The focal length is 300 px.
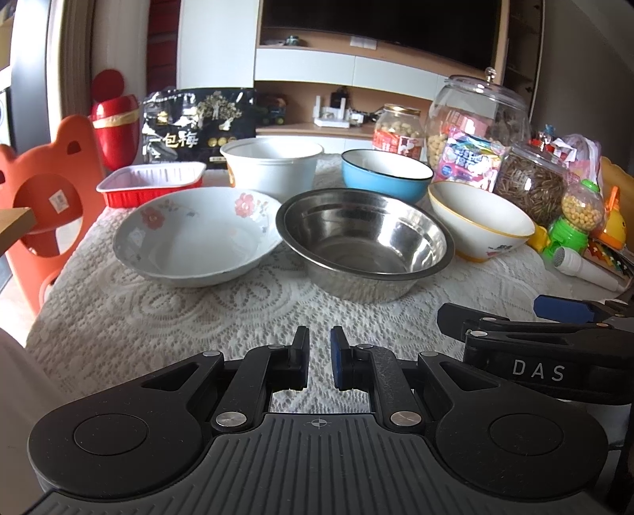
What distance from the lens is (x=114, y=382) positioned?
0.544 ft

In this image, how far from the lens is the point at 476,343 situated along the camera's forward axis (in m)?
0.109

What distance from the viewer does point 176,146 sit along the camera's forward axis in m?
0.496

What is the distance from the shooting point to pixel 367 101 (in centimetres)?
191.1

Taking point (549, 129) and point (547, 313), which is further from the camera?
point (549, 129)

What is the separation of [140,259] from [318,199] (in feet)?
0.666

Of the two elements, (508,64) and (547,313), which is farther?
(508,64)

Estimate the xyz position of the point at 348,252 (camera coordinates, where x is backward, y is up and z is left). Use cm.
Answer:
(-33.3, 1.0, -3.5)

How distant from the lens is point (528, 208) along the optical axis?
1.381 feet

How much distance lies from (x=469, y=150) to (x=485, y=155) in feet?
0.110

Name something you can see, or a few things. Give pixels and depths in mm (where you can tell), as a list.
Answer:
- black snack bag (198,127): 487 mm
- red foil tray (152,184)
- orange chair (43,198)
- steel bowl (364,242): 350 mm
- floral white bowl (198,234): 328 mm
- white tub (274,161): 341 mm

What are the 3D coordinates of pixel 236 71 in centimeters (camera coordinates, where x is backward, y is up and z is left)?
(-137.5, 107.0, 45.8)

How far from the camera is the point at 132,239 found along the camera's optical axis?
0.895 ft

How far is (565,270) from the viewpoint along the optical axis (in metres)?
0.336

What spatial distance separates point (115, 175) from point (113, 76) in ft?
4.132

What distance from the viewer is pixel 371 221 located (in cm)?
34.3

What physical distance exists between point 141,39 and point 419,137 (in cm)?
163.2

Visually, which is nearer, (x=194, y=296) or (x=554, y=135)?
(x=194, y=296)
